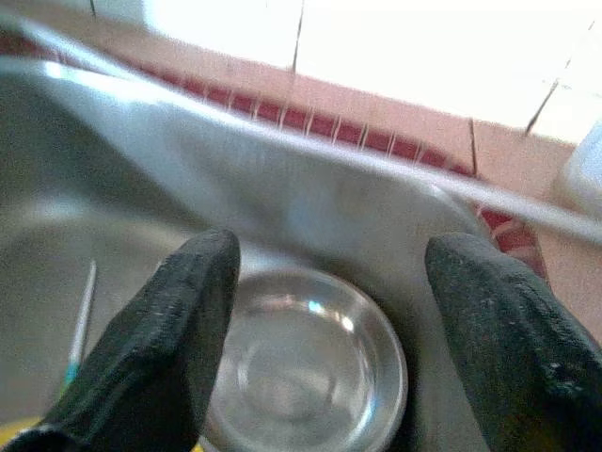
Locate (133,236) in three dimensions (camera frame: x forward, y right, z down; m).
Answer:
(0.354, -0.154, 0.016)

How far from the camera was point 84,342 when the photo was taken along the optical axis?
0.941 ft

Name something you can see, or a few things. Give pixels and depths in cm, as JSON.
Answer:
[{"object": "bowl", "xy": [301, 363], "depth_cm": 29.9}]

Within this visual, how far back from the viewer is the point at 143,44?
1.034 ft

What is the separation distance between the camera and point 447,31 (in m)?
0.27

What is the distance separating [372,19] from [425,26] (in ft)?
0.13

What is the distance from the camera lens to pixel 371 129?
0.27 m

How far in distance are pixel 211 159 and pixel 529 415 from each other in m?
0.27

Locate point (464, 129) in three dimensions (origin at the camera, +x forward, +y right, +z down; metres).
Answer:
(0.285, 0.125, -0.068)

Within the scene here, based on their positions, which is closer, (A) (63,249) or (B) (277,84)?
(B) (277,84)

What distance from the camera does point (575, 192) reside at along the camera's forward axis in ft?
0.72

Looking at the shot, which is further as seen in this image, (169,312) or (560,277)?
(560,277)

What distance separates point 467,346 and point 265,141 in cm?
21.1

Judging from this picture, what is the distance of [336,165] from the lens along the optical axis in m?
0.26

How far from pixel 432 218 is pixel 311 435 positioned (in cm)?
16.9

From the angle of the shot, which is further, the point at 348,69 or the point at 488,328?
the point at 348,69

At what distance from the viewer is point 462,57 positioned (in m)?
0.28

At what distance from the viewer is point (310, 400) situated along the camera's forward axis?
0.28 metres
